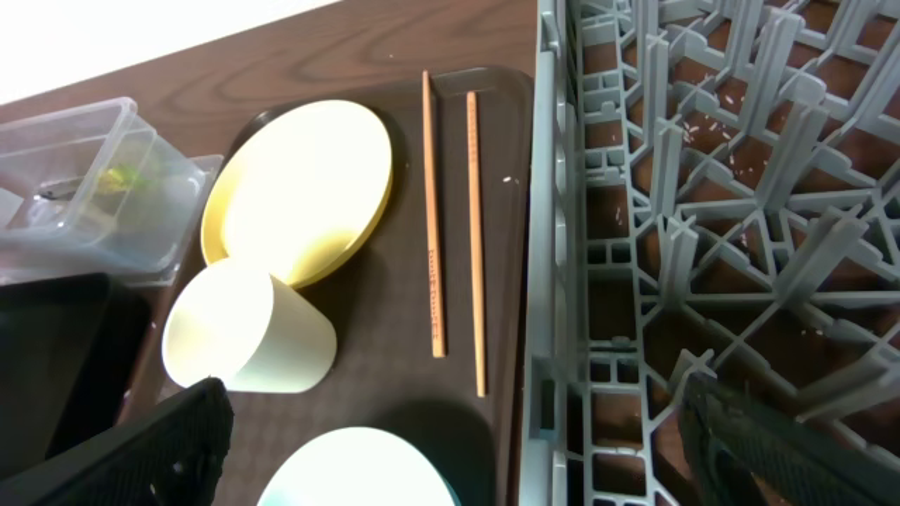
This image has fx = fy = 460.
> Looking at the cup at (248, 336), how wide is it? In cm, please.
6.8 cm
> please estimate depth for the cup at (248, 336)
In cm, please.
25.0 cm
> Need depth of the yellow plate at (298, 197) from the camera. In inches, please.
15.6 in
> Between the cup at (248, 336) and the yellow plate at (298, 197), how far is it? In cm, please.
17.4 cm
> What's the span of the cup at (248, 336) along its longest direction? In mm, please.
96 mm
